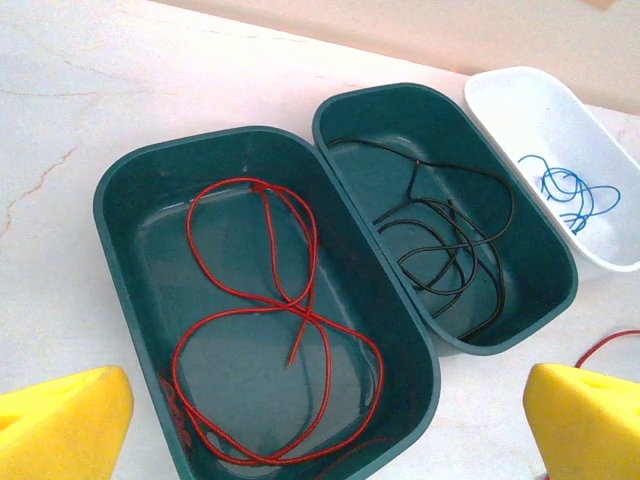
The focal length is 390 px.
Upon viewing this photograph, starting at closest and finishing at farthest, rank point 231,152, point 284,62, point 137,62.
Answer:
point 231,152 → point 137,62 → point 284,62

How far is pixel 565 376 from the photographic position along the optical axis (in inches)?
3.20

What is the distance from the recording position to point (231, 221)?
0.327 meters

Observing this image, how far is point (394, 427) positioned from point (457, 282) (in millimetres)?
157

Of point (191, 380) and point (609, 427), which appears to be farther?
point (191, 380)

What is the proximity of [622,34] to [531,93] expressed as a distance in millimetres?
161

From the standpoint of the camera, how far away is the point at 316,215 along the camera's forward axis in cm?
32.6

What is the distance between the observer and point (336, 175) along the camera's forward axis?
300mm

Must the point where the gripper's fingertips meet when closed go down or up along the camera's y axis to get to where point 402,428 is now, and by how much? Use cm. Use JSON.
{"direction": "down", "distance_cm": 8.1}

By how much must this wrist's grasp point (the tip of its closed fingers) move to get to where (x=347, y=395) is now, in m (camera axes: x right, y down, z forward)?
(0.018, 0.079, 0.192)

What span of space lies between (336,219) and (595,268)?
236mm

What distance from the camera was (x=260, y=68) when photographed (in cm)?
42.7

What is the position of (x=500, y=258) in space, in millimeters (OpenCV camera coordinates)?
(173, 18, 377)

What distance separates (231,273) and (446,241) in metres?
0.206

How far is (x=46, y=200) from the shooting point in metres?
0.298

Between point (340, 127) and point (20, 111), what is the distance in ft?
0.905

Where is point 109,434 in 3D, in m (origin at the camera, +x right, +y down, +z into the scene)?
(-0.047, 0.043, 0.086)

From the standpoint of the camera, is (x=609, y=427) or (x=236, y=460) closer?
(x=609, y=427)

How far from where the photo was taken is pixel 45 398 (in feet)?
0.245

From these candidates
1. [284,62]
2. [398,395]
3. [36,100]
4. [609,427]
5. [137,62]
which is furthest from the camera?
[284,62]

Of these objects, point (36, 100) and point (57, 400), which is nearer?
point (57, 400)

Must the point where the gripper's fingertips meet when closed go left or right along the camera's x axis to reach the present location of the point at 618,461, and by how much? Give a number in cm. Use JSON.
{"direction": "right", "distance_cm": 4.9}

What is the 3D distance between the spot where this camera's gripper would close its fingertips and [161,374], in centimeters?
17.0

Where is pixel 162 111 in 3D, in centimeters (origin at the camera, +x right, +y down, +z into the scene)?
(-14.8, -12.0, 36.6)

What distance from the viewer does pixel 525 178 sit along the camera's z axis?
35.7 centimetres

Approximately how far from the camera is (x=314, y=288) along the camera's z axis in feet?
1.044

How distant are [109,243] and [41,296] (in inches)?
3.30
